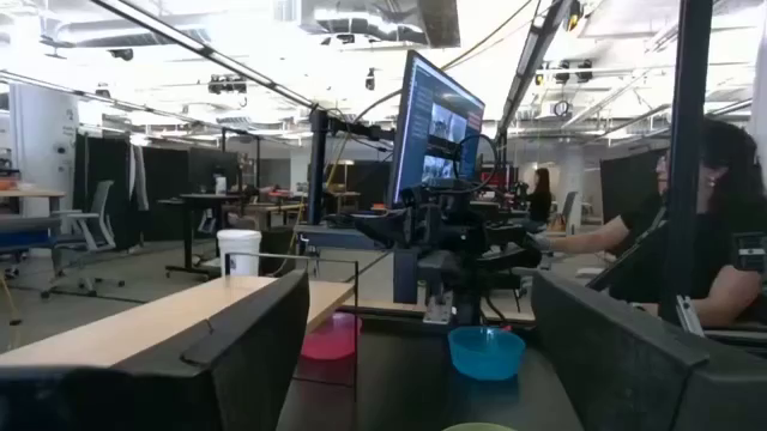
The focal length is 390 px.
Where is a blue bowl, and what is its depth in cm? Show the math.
Location: (475, 363)
Edges: (451, 353), (521, 353)
Size in pixels = 521 - 451 = 70 px
Real size: about 10.5 cm
Distance = focal length * real size / size in pixels = 390 * 10.5 / 70 = 58.5 cm
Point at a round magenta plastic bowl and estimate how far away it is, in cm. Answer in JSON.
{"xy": [328, 343], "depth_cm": 64.4}
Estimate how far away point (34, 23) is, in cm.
388.4
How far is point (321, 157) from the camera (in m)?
1.289
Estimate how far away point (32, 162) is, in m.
3.634
